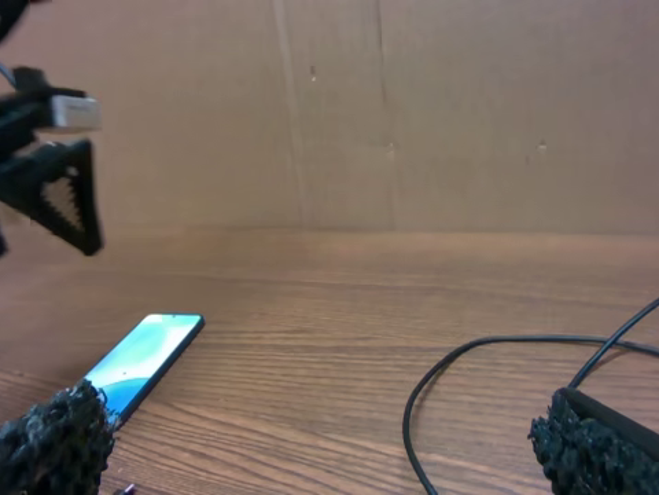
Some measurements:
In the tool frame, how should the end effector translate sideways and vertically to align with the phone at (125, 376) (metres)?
left 0.19 and down 0.21
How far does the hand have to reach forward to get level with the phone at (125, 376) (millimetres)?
250
